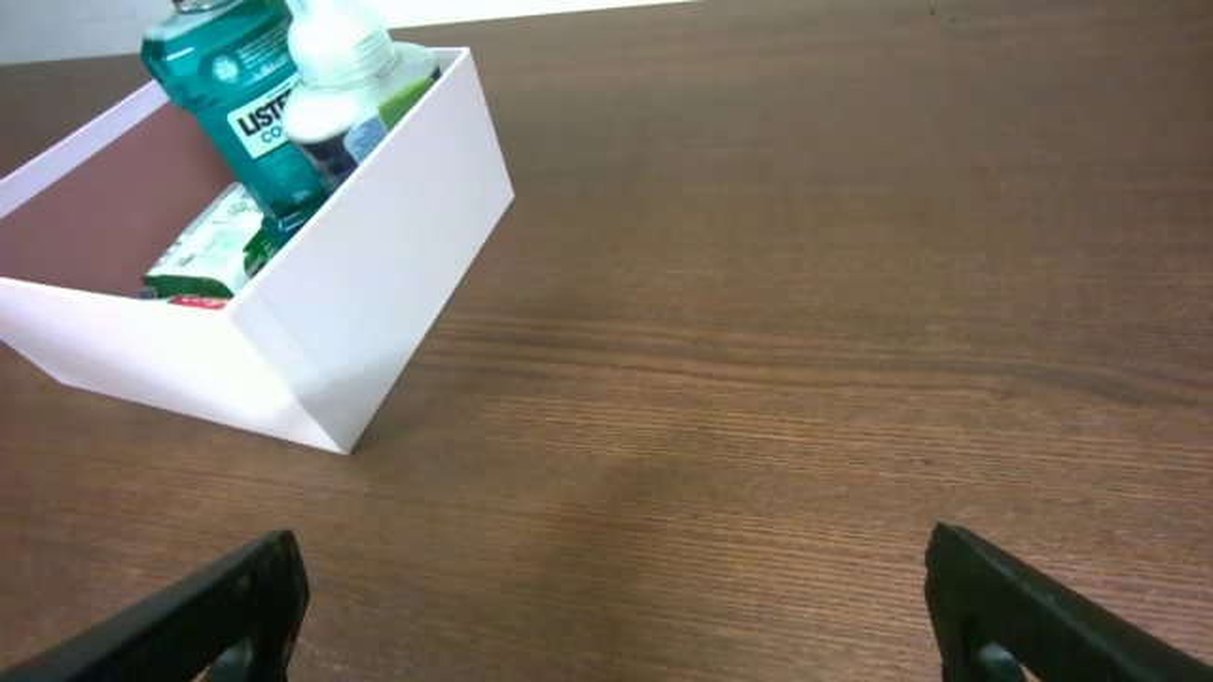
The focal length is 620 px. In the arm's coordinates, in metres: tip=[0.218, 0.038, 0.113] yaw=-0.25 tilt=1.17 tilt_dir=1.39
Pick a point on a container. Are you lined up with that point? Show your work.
Container: pixel (279, 366)
Where the gripper would land, going straight down: below the image
Gap right in the image ≈ -0.130 m
Gap up in the image ≈ 0.106 m
Image right, in the arm's axes = (cos(yaw), sin(yaw)) = (cos(-0.25), sin(-0.25)) = (0.969, -0.247)
Image up, in the arm's axes = (-sin(yaw), cos(yaw)) = (0.247, 0.969)
Move = gap right × image right + gap up × image up = -0.130 × (0.969, -0.247) + 0.106 × (0.247, 0.969) = (-0.100, 0.135) m
Goal = tip + move = (0.218, 0.038) + (-0.100, 0.135) = (0.118, 0.173) m
Length of the move = √((-0.100)² + 0.135²) = 0.168 m
Lined up (within 0.02 m)? 0.168 ≥ 0.02, so no
